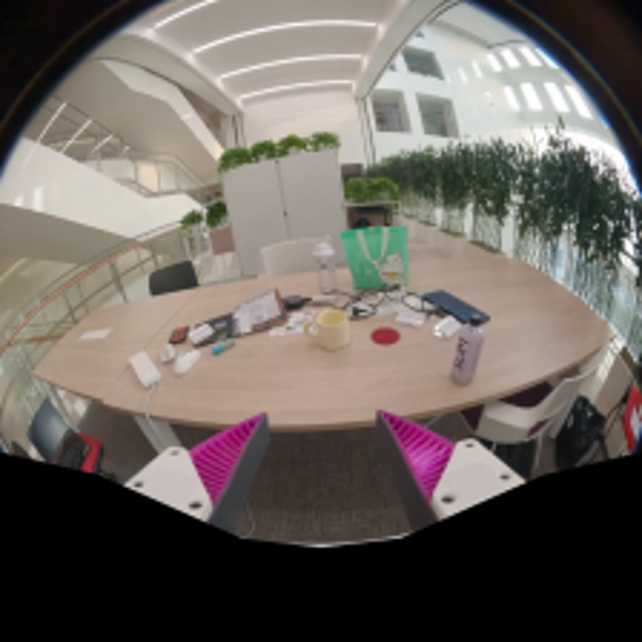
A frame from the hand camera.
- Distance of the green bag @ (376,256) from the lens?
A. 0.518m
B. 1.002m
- B
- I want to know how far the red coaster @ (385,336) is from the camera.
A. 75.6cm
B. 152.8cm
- A
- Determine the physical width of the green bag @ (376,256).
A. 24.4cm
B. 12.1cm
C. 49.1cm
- A
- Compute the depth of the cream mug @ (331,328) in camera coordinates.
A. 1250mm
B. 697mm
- B
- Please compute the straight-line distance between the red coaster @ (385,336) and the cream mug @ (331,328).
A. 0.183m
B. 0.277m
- A
